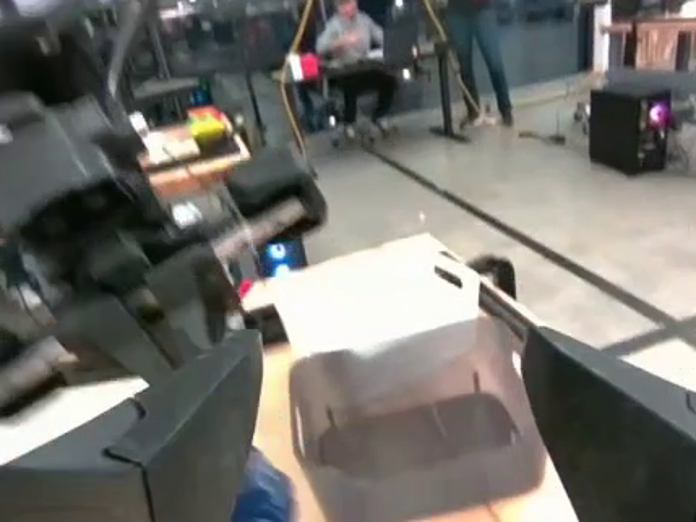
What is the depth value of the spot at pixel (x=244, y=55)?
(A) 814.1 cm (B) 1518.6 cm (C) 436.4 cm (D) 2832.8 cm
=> C
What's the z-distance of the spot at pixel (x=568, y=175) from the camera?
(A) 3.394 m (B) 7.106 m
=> A
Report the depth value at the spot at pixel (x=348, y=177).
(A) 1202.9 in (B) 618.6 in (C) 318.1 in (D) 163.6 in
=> D
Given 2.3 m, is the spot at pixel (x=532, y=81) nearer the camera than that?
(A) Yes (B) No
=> B
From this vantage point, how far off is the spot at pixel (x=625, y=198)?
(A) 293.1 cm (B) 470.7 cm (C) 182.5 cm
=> A
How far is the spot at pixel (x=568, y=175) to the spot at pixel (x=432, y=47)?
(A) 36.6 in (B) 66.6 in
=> B
